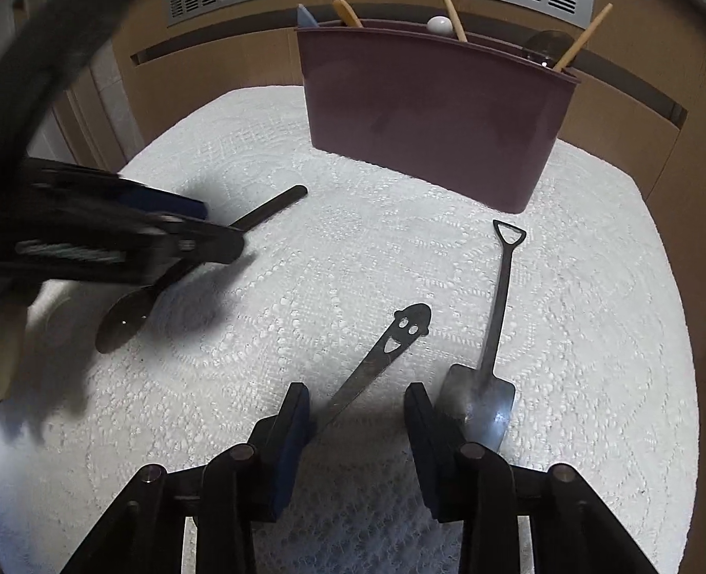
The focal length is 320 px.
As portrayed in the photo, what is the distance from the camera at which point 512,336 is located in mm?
137

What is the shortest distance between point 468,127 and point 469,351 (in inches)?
5.11

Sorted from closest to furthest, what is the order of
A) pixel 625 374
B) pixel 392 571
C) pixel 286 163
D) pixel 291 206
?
pixel 392 571 → pixel 625 374 → pixel 291 206 → pixel 286 163

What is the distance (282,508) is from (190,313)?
115mm

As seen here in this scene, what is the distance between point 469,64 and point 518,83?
2.9cm

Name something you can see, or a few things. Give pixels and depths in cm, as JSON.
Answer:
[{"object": "shovel-shaped spoon", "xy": [488, 361], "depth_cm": 13.0}, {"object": "maroon holder", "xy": [436, 116], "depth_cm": 16.9}, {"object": "smiley-handled spoon", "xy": [385, 352], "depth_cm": 13.4}]

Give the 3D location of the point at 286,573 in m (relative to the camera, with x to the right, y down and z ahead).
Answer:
(-0.025, 0.105, 0.079)

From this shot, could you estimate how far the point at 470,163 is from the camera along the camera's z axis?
7.11 inches

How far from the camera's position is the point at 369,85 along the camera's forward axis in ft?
0.576

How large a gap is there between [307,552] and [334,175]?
8.66 inches

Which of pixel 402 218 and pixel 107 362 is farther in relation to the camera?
pixel 402 218

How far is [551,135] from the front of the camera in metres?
0.141

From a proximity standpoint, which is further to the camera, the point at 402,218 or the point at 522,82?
the point at 402,218

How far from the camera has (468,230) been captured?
0.181m

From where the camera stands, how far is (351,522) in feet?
0.304

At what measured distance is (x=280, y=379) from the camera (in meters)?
0.128

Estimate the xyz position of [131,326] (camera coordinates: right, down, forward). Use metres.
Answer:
(-0.126, 0.020, 0.146)

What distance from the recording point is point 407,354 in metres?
0.134
